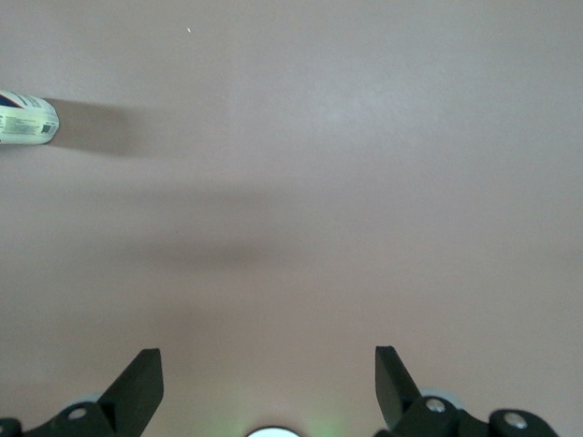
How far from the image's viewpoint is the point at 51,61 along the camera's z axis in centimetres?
56.6

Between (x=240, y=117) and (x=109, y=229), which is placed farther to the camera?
(x=109, y=229)

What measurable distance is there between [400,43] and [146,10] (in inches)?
15.33

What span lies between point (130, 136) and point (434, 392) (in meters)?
0.72

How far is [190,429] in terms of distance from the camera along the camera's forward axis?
70.8cm

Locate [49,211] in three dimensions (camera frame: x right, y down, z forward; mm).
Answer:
(-415, -13, 617)

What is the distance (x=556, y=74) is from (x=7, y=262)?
96.8cm

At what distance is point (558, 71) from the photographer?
1.828 ft

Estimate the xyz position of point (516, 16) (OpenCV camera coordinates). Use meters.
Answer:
(0.339, -0.305, 0.542)

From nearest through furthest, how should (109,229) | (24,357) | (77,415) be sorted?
(77,415) → (109,229) → (24,357)

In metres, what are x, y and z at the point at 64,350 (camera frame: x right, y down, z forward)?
(-0.427, 0.248, 0.673)

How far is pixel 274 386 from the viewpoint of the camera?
2.245 ft

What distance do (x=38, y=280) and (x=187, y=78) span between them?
0.45 m

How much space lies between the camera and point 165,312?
0.65 meters

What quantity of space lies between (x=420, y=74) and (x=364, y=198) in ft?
0.70

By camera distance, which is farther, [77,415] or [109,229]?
[109,229]

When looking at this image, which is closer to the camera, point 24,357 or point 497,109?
point 497,109

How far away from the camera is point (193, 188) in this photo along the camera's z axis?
60.5 centimetres

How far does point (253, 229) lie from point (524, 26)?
526 mm

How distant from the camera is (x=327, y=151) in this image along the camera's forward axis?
58.9 cm

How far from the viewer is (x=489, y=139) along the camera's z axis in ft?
1.91

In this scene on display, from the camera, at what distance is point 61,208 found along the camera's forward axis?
0.62m

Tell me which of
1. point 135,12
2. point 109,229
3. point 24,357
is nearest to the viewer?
point 135,12
